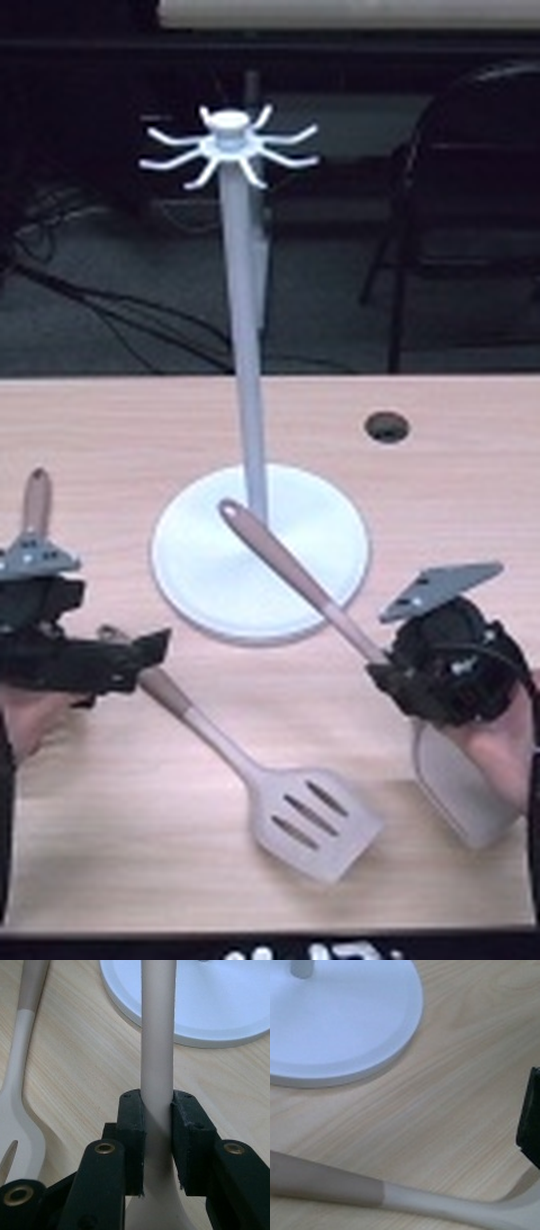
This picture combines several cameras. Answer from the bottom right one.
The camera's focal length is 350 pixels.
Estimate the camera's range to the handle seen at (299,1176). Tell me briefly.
The handle seen at (299,1176) sits about 18.9 cm away.
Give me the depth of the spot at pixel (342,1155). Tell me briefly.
Estimated at 21.8 cm.
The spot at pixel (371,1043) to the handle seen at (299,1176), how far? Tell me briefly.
Roughly 11.4 cm in a straight line.
